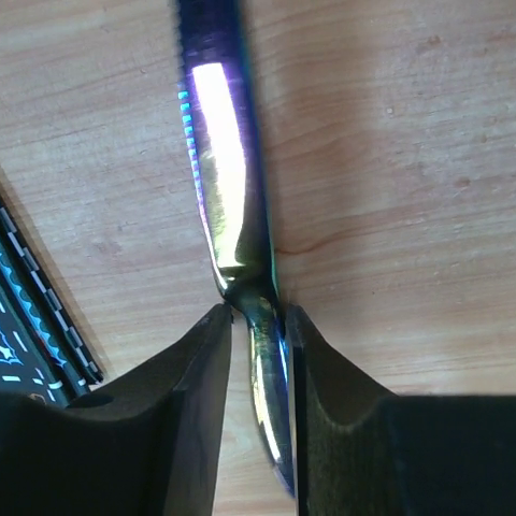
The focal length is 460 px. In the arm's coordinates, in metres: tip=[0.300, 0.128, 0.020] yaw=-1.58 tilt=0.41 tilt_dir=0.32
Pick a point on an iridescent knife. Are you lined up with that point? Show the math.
Iridescent knife: pixel (215, 96)
Going straight down, the gripper lands at: (257, 315)
Error right in the picture ~ -0.009 m
Error up in the picture ~ 0.068 m
Picture right, in the arm's axes = (cos(yaw), sin(yaw)) = (cos(-1.58), sin(-1.58)) = (-0.009, -1.000)
Picture up, in the arm's axes = (-sin(yaw), cos(yaw)) = (1.000, -0.009)
Move = error right * picture right + error up * picture up = -0.009 * (-0.009, -1.000) + 0.068 * (1.000, -0.009) = (0.068, 0.008) m
Goal = tip + move = (0.300, 0.128) + (0.068, 0.008) = (0.368, 0.136) m
Distance to move = sqrt(0.068**2 + 0.008**2) = 0.068 m
Lined up (within 0.02 m)? 0.068 >= 0.02, so no
